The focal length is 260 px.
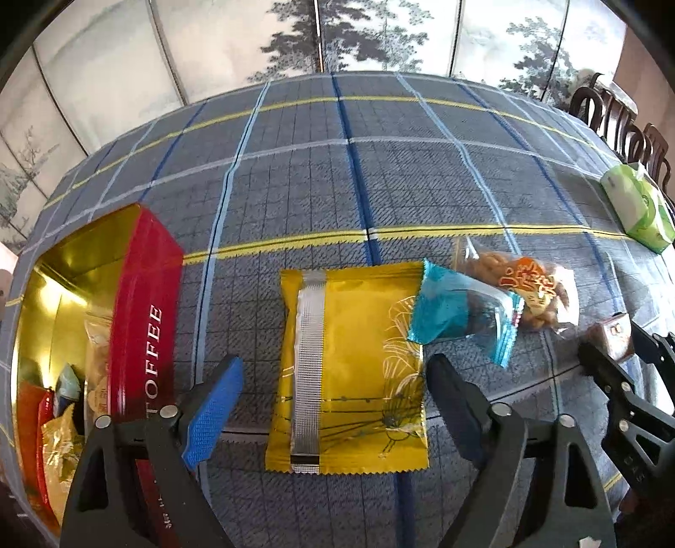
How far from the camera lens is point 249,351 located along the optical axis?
0.12m

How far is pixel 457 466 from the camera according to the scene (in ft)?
0.30

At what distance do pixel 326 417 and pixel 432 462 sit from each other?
57 millimetres

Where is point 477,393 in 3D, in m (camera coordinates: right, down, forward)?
(0.049, 0.037, 0.076)

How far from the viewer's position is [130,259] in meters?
0.10

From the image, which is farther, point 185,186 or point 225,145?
point 225,145

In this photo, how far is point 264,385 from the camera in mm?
117

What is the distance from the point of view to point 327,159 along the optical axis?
19.0 cm

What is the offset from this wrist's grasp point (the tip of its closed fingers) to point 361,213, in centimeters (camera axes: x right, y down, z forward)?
(1.6, -8.2, 3.1)

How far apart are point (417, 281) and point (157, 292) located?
0.449 ft

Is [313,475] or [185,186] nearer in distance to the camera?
[313,475]

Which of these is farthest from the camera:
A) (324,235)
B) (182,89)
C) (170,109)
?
(170,109)

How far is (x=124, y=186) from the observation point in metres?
0.21

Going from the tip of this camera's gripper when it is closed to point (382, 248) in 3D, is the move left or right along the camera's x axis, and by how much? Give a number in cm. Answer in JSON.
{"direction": "right", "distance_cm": 2.7}

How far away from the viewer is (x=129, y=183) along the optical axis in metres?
0.21

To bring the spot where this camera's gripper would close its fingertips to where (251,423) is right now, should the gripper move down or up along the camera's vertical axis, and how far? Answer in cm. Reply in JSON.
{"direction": "down", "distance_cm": 3.1}

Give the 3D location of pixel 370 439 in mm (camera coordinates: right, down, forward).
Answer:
(14, 63, 94)

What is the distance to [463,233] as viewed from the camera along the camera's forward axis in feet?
0.50

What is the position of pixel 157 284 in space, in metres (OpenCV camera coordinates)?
(-0.100, -0.001, 0.121)

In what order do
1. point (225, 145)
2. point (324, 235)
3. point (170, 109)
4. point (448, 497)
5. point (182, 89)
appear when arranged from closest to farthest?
point (448, 497) < point (324, 235) < point (225, 145) < point (182, 89) < point (170, 109)

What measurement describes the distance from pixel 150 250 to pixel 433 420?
6.73 inches

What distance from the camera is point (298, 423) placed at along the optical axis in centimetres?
9.6

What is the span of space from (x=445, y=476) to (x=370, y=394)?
60 mm

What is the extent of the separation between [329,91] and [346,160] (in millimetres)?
167

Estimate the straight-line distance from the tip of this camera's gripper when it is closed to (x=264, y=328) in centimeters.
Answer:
3.9

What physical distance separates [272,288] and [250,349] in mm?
36
